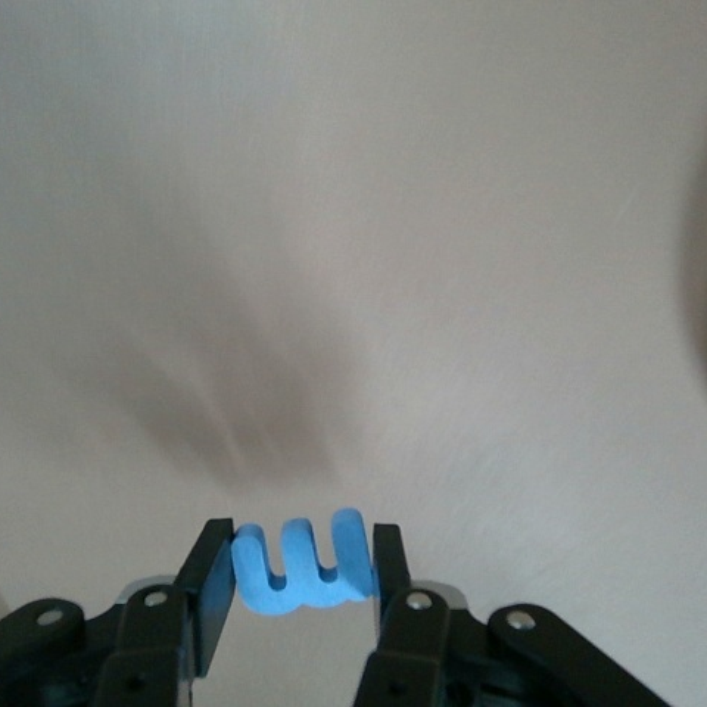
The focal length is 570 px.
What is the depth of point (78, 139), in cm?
18.0
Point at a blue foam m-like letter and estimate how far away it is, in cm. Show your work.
Position in the image: (301, 561)
Edge pixels: (297, 518), (310, 606)
Apparent span = √((310 - 297)² + (606 - 518)²) = 89 px
Real span ≈ 2.3 cm
Depth = focal length × real span / apparent span = 570 × 2.3 / 89 = 14.7 cm
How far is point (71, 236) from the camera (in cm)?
18.5
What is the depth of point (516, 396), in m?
0.204
